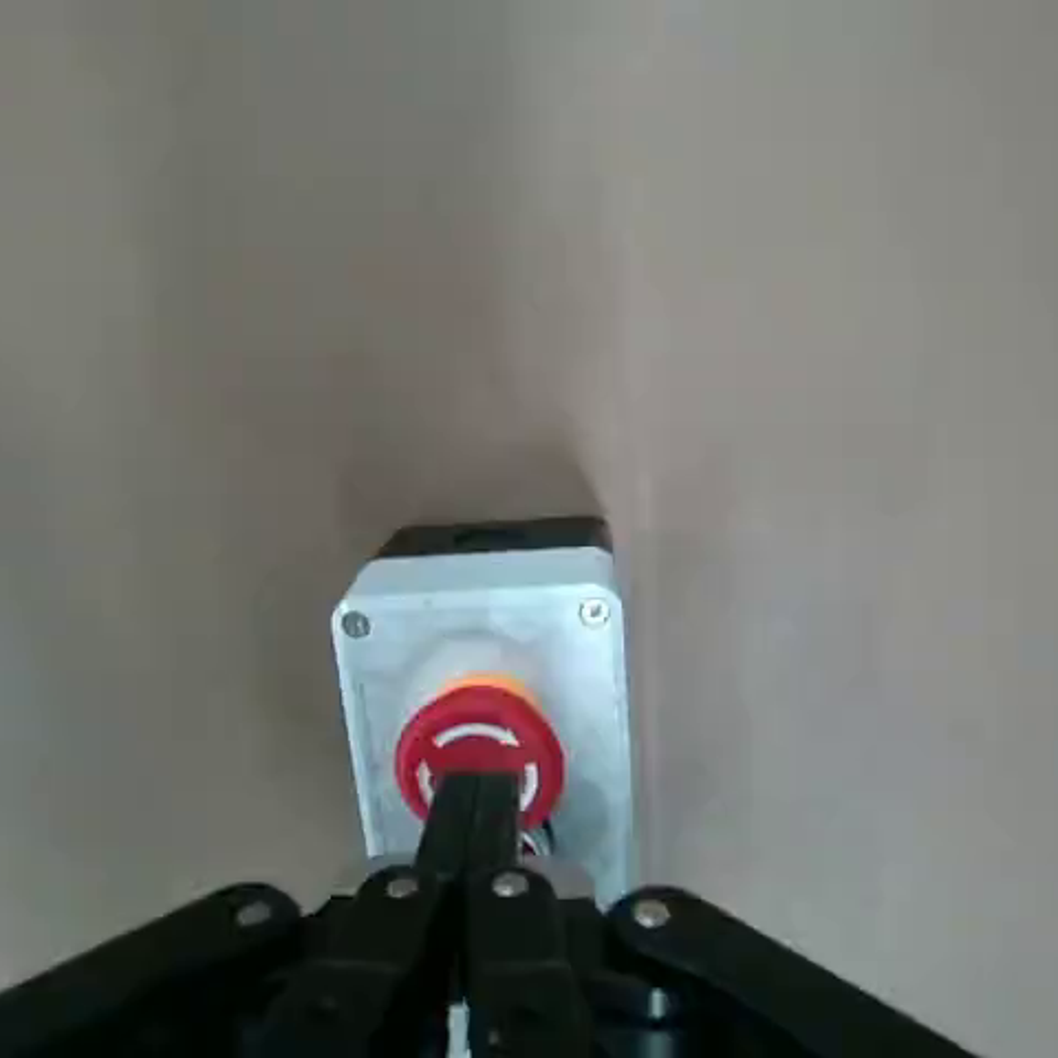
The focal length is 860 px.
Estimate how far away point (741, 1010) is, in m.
0.09
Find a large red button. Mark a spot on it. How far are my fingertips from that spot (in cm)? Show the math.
Where the fingertips would meet: at (483, 818), depth ≈ 15.6 cm
Large red button: at (483, 726), depth ≈ 19.5 cm
Forward = object depth − fingertip depth = 19.5 − 15.6 = 3.9 cm
Right of the fingertips ≈ -0.2 cm
Down from the fingertips ≈ -0.9 cm
Distance = √(forward² + right² + down²) = √(3.9² + (-0.2)² + (-0.9)²) = 4.0 cm
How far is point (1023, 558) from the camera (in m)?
0.26
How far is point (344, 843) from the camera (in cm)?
30.6
